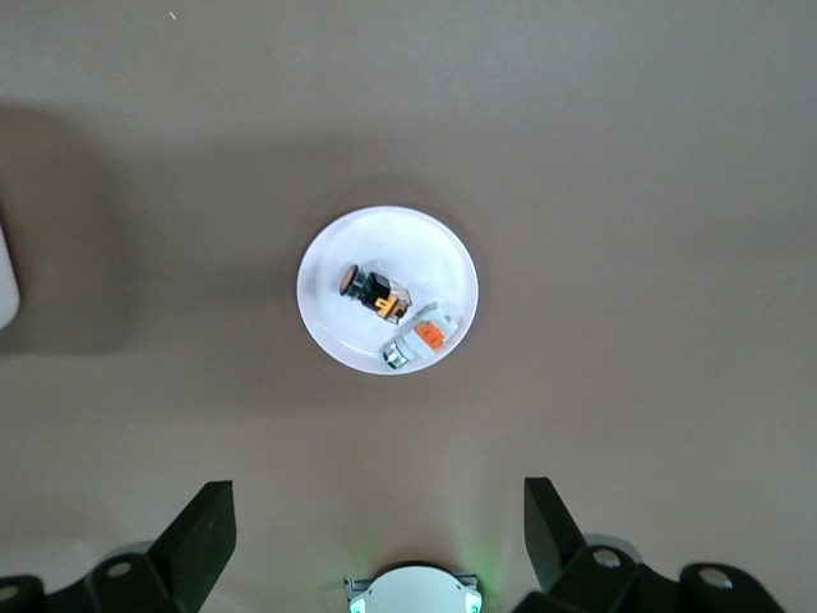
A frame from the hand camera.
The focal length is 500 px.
**In the wrist camera image, what side-to-side and up-down translation aligns the tool tip with the white plate at pixel (401, 243)?**
Needs 0.4 cm to the right and 8.6 cm up to point at the white plate at pixel (401, 243).

**The white plate at pixel (401, 243) — how far ahead of the fingertips along the approach axis?**
34.3 cm along the approach axis.

